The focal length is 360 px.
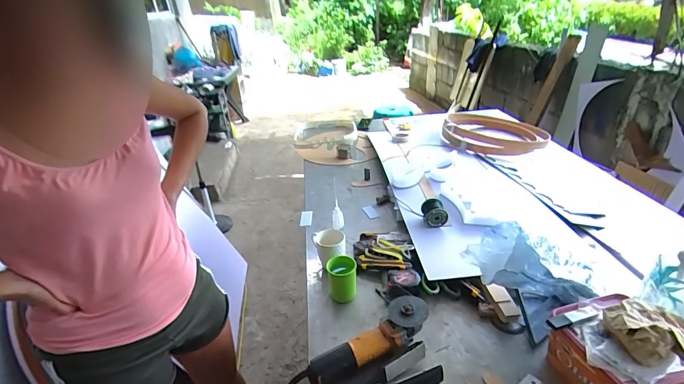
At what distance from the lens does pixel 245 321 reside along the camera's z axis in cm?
179.7

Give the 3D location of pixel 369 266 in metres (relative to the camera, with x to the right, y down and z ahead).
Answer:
(0.077, 0.211, 1.032)

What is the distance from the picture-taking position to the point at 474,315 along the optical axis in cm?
88.3

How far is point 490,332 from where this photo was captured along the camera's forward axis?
2.765ft

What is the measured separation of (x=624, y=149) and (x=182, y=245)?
2.528 m

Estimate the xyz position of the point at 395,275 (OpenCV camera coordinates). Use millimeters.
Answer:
(144, 225, 969)

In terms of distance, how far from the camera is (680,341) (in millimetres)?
589

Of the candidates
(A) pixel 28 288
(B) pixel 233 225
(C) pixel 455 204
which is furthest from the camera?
(B) pixel 233 225

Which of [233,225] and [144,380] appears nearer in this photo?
[144,380]

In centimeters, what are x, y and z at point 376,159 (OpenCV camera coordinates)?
(16.0, -14.7, 166.2)

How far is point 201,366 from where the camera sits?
0.999m

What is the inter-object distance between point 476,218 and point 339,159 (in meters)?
0.755

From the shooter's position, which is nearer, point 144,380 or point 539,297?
point 144,380

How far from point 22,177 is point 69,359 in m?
0.344

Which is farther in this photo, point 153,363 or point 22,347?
point 22,347

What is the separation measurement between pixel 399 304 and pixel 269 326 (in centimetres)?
116.6

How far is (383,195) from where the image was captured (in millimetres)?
1378

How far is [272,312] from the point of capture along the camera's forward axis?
1.853 m

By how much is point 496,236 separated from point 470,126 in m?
1.283

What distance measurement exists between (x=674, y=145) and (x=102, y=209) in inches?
97.82

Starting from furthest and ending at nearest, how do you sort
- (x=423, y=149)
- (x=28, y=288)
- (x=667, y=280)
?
(x=423, y=149)
(x=667, y=280)
(x=28, y=288)

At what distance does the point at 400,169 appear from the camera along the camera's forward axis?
4.760 feet

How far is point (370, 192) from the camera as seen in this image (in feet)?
4.657
